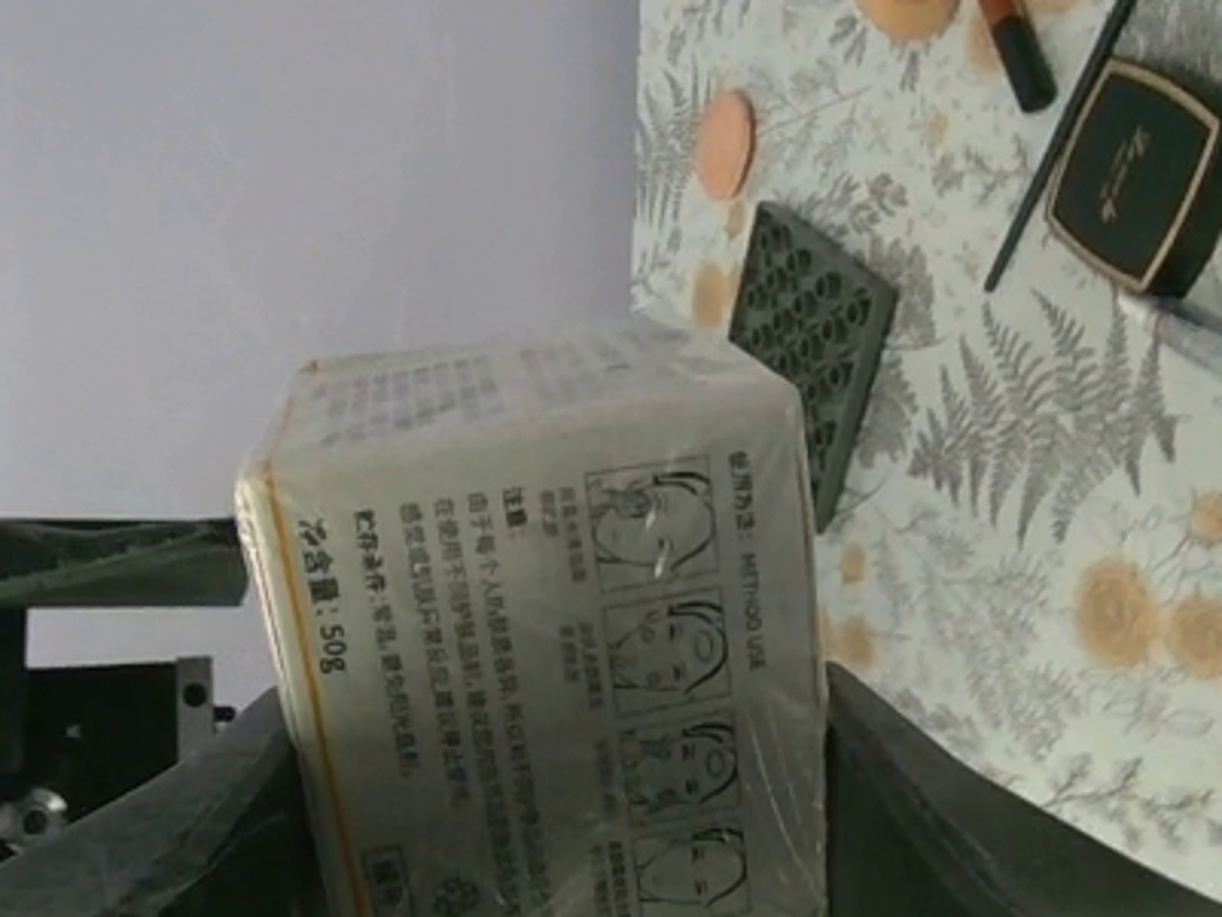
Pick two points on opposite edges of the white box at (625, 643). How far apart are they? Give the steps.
Actual size ≈ 4.6 cm
Endpoints: (288, 711), (814, 606)
Size in the image = √((814 - 288)² + (711 - 606)²) = 536 px
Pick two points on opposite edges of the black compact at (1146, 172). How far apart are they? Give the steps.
Actual size ≈ 6.4 cm
Endpoints: (1098, 269), (1191, 83)
Size in the image = √((1191 - 1098)² + (269 - 83)²) = 208 px
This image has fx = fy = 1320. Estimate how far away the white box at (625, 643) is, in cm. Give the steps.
Depth = focal length × actual size / size in the image = 1320 × 4.6 / 536 = 11.3 cm
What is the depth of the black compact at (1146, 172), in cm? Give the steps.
Depth = focal length × actual size / size in the image = 1320 × 6.4 / 208 = 40.6 cm
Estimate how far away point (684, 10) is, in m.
0.796
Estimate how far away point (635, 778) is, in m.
0.117
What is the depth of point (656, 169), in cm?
84.0
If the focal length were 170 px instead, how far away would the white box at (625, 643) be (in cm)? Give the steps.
Depth = focal length × actual size / size in the image = 170 × 4.6 / 536 = 1.5 cm
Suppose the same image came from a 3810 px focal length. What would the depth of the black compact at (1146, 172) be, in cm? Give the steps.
Depth = focal length × actual size / size in the image = 3810 × 6.4 / 208 = 117.2 cm
